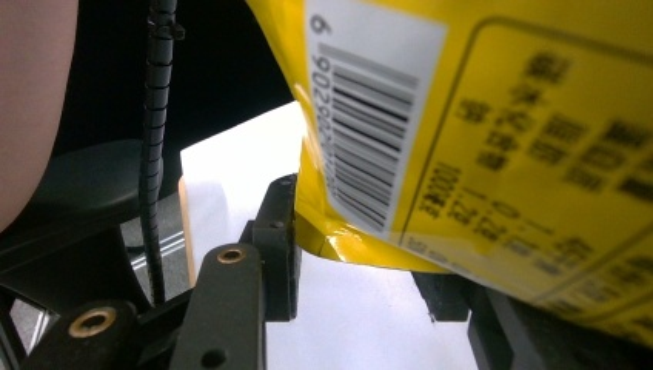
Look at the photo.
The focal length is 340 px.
<question>is the barcoded bag at column 461, row 116 further away than 3 cm from cam
Yes or no?</question>
<answer>yes</answer>
<question>How much distance lies between the spot at pixel column 550, row 318 and the spot at pixel column 325, row 273, point to point (centimeters)?</question>
<answer>approximately 16.9 cm</answer>
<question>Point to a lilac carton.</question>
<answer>lilac carton not visible</answer>
